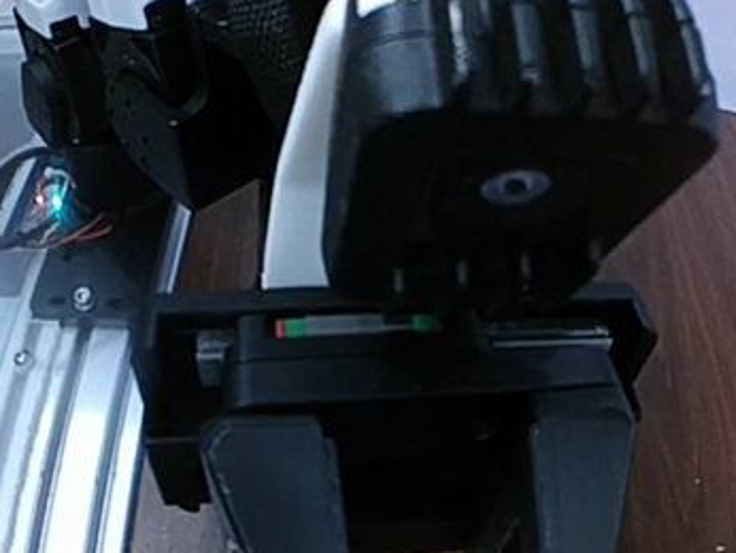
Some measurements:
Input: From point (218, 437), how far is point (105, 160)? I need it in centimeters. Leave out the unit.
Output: 28.4
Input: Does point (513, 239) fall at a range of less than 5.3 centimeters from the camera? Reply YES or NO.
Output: NO
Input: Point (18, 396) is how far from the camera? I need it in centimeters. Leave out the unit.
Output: 34.5
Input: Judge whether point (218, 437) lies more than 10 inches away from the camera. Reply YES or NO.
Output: NO
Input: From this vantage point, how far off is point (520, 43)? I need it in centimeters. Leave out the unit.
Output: 5.4
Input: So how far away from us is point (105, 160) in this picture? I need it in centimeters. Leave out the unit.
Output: 35.7
